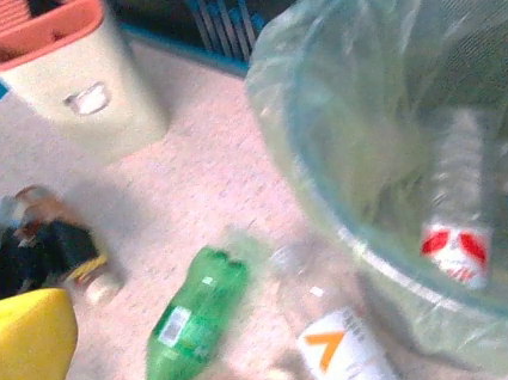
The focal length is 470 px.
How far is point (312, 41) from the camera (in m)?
0.290
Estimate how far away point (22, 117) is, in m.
0.701
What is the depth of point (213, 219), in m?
0.552
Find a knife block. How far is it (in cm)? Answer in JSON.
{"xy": [66, 59], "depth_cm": 47.3}
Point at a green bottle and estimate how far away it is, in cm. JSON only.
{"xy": [191, 325], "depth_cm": 42.9}
